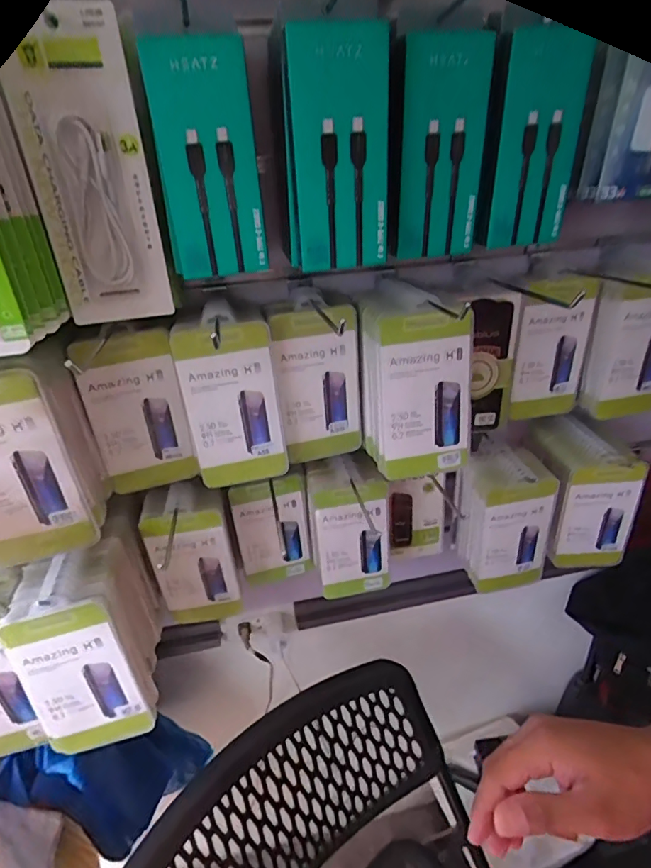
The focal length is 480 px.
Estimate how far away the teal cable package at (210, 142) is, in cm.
35.6
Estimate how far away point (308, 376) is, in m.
0.495
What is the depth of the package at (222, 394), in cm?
47.5
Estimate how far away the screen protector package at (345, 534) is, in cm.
59.5
